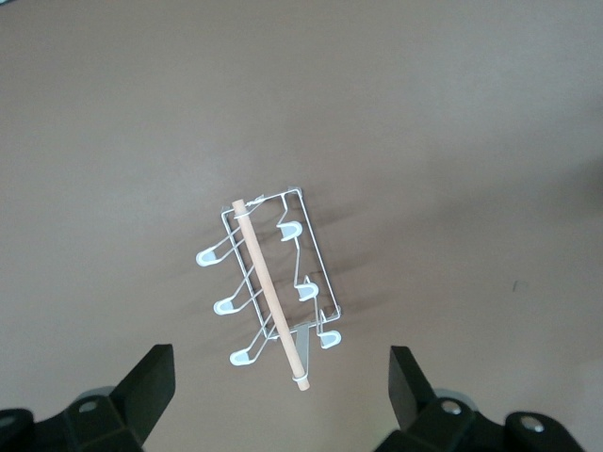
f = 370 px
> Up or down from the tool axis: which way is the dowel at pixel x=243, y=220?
up
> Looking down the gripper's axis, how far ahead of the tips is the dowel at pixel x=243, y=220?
10.3 in
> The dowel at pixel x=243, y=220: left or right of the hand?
left
